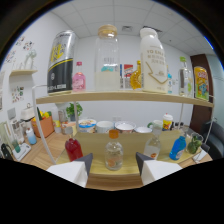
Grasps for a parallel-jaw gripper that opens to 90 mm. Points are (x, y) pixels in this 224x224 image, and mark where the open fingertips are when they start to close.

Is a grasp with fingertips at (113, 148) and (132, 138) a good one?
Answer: No

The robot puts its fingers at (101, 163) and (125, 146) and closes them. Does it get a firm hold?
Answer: Yes

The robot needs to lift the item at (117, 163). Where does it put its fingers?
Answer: [[101, 156], [124, 150]]

